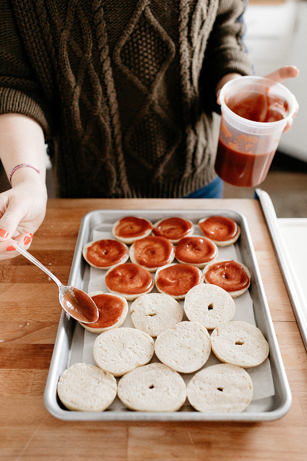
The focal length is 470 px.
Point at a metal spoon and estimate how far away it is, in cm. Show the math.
Position in the image: (68, 294)
Edges: (14, 241), (96, 321)
Apparent size = sqrt((96 - 14)^2 + (321 - 241)^2) = 115 px
Real size: about 14.5 cm
Distance from the camera = focal length * real size / apparent size = 470 * 14.5 / 115 = 59.3 cm
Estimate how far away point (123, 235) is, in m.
0.697
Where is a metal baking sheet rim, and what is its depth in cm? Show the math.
Position in the image: (167, 415)
Edges: (56, 334), (277, 344)
Apparent size = sqrt((277 - 56)^2 + (344 - 334)^2) = 221 px
Real size: about 24.7 cm
Distance from the camera = focal length * real size / apparent size = 470 * 24.7 / 221 = 52.5 cm
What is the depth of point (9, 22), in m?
0.610
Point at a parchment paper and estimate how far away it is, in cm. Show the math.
Position in the image: (240, 315)
Edges: (89, 284), (269, 362)
Apparent size = sqrt((269 - 89)^2 + (362 - 284)^2) = 196 px
Real size: about 25.0 cm
Distance from the camera = focal length * real size / apparent size = 470 * 25.0 / 196 = 59.9 cm
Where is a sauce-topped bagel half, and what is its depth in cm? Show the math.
Position in the image: (108, 311)
Edges: (94, 332), (118, 295)
Apparent size = sqrt((118 - 94)^2 + (332 - 295)^2) = 44 px
Real size: about 5.6 cm
Distance from the camera = focal length * real size / apparent size = 470 * 5.6 / 44 = 59.8 cm
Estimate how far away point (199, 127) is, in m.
0.742
